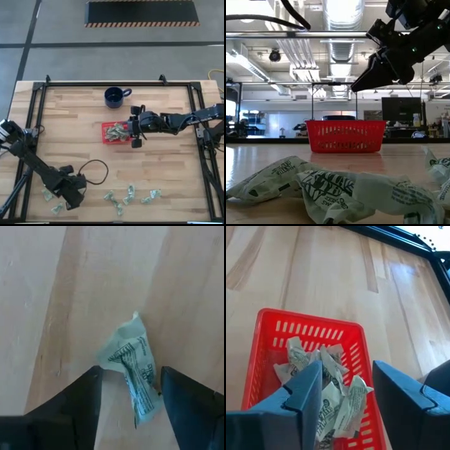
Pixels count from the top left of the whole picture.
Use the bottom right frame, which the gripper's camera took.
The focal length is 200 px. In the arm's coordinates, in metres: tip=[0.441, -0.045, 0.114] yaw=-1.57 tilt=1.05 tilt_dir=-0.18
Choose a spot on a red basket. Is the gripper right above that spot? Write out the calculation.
Red basket: pixel (266, 329)
Spot straight below the gripper: (305, 427)
Gap right in the picture ~ -0.056 m
Gap up in the picture ~ 0.081 m
Picture right, in the arm's axes = (cos(yaw), sin(yaw)) = (cos(-1.57), sin(-1.57)) = (0.001, -1.000)
Picture up, in the arm's axes = (-sin(yaw), cos(yaw)) = (1.000, 0.001)
Move = gap right * picture right + gap up * picture up = -0.056 * (0.001, -1.000) + 0.081 * (1.000, 0.001) = (0.081, 0.056) m
Target = tip + move = (0.441, -0.045) + (0.081, 0.056) = (0.522, 0.011) m
Distance to move = sqrt(0.081**2 + 0.056**2) = 0.098 m
Lined up (within 0.02 m)? 0.098 >= 0.02, so no
